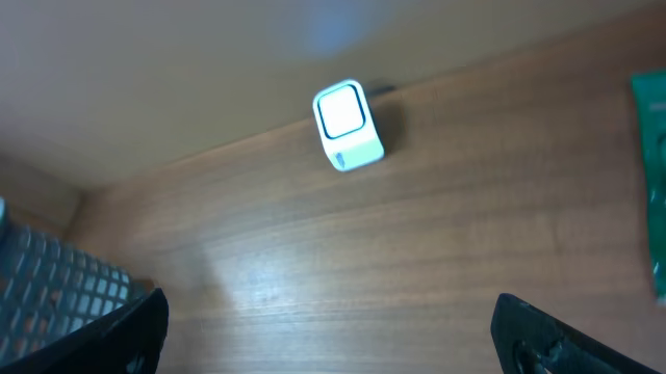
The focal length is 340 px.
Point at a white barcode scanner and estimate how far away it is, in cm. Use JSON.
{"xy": [348, 133], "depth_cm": 54.3}
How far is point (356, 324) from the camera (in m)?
0.458
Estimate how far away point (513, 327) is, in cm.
8.4
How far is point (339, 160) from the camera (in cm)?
56.4
